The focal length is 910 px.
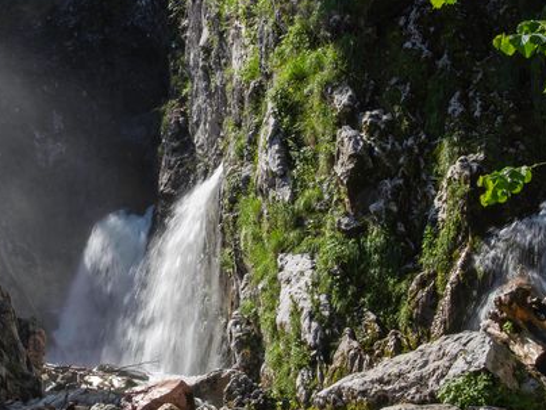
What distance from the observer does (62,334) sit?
31670mm

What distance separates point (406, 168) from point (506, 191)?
442 inches

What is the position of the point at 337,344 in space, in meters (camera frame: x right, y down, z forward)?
(1.06, 2.36, 15.56)

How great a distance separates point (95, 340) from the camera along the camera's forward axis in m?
30.2

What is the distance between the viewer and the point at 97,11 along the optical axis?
115 feet

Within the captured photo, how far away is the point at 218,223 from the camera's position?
22.0m

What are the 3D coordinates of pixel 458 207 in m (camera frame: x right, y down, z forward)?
(2.84, 0.06, 14.71)

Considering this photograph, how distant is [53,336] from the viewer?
105ft

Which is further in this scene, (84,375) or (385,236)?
(84,375)

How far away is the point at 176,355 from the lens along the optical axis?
24203 mm

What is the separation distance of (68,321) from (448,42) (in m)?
19.9

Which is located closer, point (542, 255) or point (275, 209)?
point (542, 255)

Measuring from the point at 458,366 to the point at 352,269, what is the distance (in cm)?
543

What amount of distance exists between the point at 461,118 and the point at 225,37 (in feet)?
30.8

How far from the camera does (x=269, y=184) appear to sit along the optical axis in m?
18.5

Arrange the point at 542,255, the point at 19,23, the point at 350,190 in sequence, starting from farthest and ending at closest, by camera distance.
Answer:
the point at 19,23
the point at 350,190
the point at 542,255

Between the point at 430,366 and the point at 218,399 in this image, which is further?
the point at 218,399

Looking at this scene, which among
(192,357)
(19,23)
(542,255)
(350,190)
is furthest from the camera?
(19,23)

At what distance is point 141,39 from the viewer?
3439 cm

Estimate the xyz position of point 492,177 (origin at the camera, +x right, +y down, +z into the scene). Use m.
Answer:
(1.07, -0.13, 4.72)

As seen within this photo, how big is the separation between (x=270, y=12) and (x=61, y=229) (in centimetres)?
1768

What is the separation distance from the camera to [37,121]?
35441mm

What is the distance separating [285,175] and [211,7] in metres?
7.94
